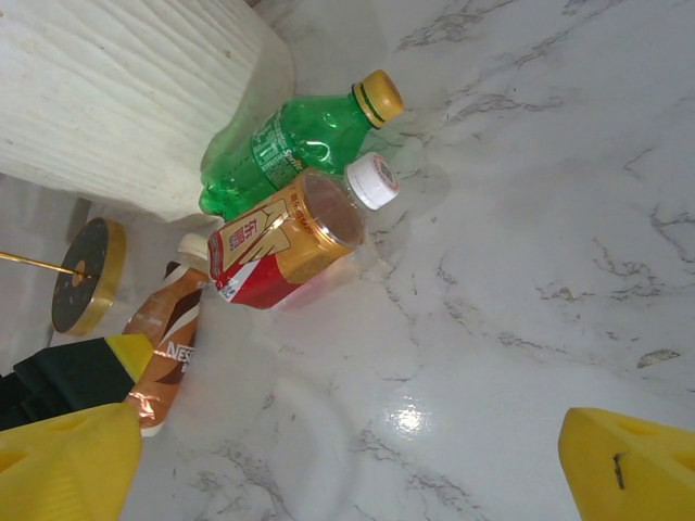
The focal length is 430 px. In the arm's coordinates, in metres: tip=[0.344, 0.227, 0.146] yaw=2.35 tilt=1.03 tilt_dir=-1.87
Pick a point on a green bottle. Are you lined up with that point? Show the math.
Green bottle: at (315, 130)
Where the gripper would land, going straight down: (536, 441)
Offset right in the picture ≈ -0.087 m
Offset up in the picture ≈ 0.181 m
Picture right, in the arm's axes = (cos(yaw), sin(yaw)) = (cos(2.35), sin(2.35)) = (-0.703, 0.711)
Picture up, in the arm's axes = (-sin(yaw), cos(yaw)) = (-0.711, -0.703)
Move = offset right × picture right + offset up × picture up = -0.087 × (-0.703, 0.711) + 0.181 × (-0.711, -0.703) = (-0.068, -0.189) m
Goal = tip + move = (0.344, 0.227) + (-0.068, -0.189) = (0.276, 0.038) m
Length of the move = √((-0.068)² + (-0.189)²) = 0.201 m
Lined up (within 0.02 m)? 0.201 ≥ 0.02, so no
